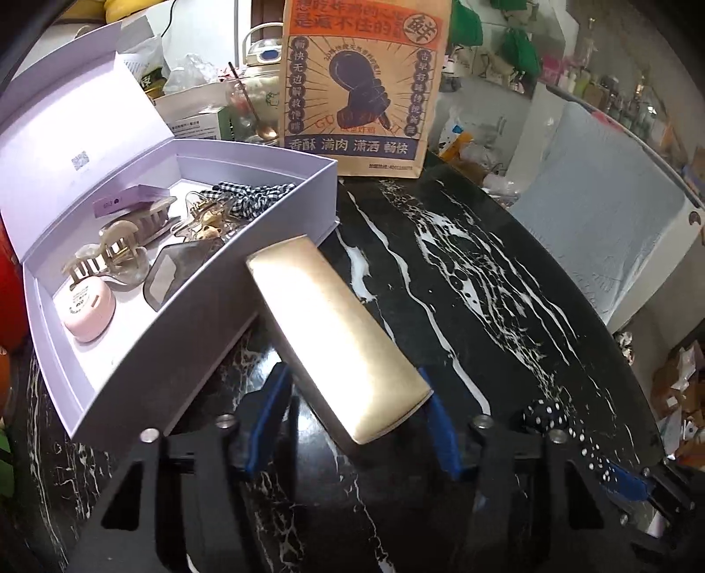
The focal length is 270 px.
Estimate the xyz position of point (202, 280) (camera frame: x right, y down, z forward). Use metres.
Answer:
(-0.065, -0.008, 0.106)

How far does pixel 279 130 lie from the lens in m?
0.212

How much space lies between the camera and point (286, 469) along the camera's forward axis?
0.108 metres

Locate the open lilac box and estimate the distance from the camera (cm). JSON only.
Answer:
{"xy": [176, 347], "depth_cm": 10.3}

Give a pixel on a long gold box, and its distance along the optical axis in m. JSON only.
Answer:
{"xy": [326, 318], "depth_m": 0.106}

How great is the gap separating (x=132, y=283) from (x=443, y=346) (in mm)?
227

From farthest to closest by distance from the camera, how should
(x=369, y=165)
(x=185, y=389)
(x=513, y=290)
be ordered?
(x=369, y=165)
(x=513, y=290)
(x=185, y=389)

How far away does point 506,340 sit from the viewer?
0.161 metres

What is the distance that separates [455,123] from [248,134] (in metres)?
1.848

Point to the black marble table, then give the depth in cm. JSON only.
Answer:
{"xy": [484, 282], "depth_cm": 19.2}

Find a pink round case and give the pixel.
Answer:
(88,313)

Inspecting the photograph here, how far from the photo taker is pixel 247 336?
0.151 m

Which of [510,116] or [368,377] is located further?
[510,116]

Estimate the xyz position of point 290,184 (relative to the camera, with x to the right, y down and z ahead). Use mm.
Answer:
(-46, -85, 186)

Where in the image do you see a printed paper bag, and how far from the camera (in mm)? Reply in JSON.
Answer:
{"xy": [361, 83], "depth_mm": 190}

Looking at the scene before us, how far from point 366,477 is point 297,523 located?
0.041 meters

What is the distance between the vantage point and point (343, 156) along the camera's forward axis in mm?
246

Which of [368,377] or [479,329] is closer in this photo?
[368,377]

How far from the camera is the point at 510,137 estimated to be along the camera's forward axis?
149.7 cm

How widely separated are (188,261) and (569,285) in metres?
0.317

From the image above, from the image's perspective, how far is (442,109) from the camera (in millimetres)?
1605

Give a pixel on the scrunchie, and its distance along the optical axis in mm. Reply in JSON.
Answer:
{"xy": [547, 414], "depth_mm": 112}

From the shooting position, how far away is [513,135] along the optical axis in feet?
4.802
